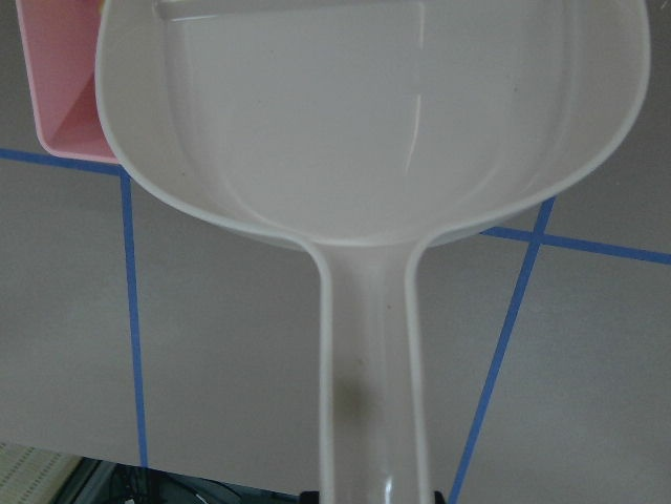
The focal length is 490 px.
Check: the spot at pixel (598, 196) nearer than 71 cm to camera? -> Yes.
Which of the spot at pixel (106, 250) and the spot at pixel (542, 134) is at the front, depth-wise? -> spot at pixel (542, 134)
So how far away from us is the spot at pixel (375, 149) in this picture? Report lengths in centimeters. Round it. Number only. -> 22
